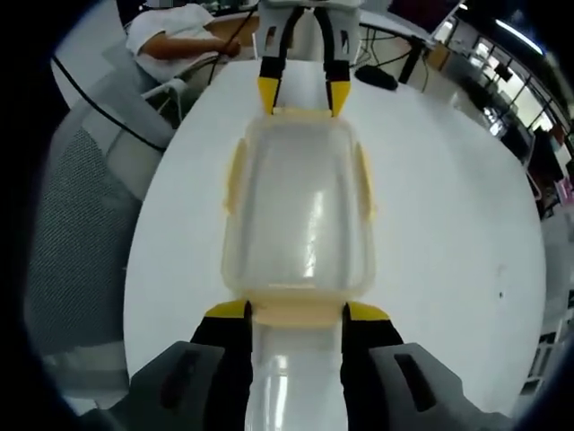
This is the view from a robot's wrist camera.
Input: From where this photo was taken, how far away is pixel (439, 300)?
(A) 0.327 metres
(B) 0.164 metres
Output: (B)
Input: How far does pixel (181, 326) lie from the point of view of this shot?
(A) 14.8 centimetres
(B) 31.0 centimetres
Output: (A)
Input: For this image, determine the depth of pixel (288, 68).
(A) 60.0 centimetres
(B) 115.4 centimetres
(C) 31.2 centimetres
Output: (C)
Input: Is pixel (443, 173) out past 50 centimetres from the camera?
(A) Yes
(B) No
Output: (B)
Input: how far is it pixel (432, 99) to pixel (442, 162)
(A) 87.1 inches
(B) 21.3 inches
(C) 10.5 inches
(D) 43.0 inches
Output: (C)
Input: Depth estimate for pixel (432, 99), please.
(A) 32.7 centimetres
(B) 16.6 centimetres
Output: (A)
